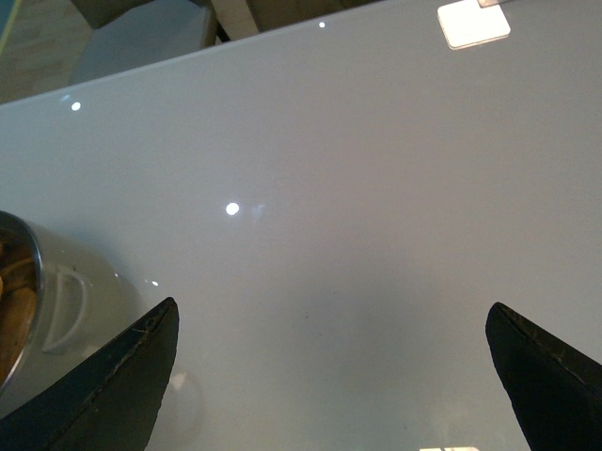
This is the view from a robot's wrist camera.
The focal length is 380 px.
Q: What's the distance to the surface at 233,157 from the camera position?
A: 54.2 cm.
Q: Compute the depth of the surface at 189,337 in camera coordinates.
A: 43.4 cm.
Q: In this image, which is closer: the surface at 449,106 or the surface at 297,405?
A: The surface at 297,405.
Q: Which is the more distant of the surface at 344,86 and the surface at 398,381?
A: The surface at 344,86.
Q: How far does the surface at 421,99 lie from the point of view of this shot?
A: 51.9 cm.
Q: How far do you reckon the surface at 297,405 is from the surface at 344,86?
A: 43.7 cm.
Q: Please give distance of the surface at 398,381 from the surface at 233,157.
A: 36.5 cm.
